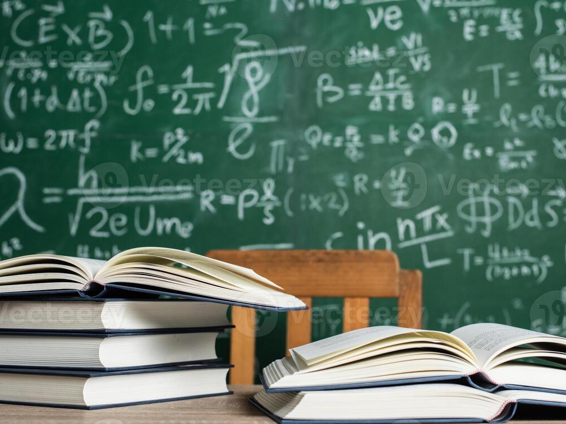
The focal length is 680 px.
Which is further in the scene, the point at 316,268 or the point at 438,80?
the point at 438,80

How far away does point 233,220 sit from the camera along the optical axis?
2210 millimetres

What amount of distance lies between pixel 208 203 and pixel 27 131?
654mm

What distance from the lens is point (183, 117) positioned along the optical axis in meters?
2.24

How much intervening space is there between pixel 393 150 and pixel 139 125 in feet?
2.76

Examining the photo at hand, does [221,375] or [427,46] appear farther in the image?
[427,46]

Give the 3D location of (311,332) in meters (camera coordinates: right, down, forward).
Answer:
(0.09, 0.37, 2.06)

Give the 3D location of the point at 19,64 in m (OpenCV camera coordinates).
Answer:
(-0.88, -0.49, 2.27)

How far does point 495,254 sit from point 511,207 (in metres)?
0.16

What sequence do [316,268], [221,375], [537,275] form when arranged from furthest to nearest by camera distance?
[537,275], [316,268], [221,375]

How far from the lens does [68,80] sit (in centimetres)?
226

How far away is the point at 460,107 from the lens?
2.18 metres

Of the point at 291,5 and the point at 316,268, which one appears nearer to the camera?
the point at 316,268

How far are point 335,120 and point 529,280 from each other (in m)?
0.80

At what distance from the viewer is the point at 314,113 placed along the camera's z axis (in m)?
2.20

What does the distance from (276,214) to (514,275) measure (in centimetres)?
78

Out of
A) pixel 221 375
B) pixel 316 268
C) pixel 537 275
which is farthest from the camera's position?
pixel 537 275

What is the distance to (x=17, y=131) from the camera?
7.42 feet

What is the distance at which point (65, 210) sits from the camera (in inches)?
88.0

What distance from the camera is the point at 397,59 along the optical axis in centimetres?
220

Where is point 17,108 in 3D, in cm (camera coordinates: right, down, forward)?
(-89, -34, 227)

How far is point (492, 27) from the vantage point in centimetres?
219

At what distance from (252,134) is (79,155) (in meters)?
0.58
